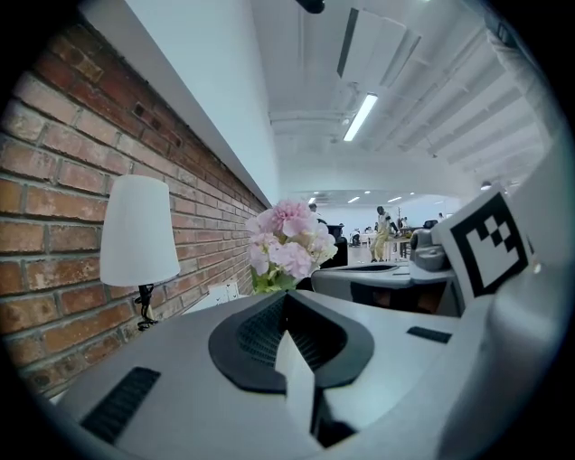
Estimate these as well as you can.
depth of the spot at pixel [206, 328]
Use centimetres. ~5.5cm
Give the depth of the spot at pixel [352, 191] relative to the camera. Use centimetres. ~341.3cm
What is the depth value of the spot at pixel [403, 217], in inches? ~150.9in
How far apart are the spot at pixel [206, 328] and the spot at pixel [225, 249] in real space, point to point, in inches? ~30.8in
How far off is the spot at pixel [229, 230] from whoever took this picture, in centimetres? ~82.5cm
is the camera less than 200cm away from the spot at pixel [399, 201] no
